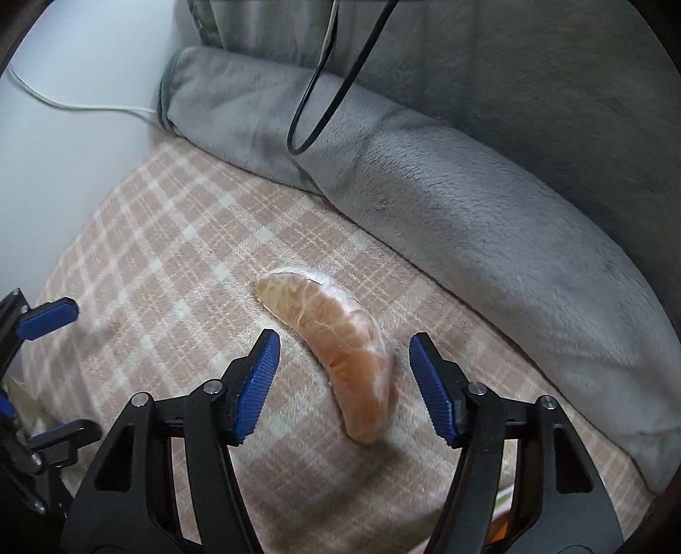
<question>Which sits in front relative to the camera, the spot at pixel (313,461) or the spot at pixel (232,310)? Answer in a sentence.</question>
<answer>The spot at pixel (313,461) is closer.</answer>
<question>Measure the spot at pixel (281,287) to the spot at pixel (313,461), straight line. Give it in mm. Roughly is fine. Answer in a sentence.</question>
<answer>I get 99 mm.</answer>
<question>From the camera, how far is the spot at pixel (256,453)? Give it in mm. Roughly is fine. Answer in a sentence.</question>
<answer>It's roughly 114 mm from the lens.</answer>
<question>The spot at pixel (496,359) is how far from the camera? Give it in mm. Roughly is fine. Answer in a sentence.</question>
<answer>I'd say 132 mm.</answer>
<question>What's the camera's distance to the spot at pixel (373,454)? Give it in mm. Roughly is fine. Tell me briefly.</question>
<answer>Roughly 114 mm.</answer>
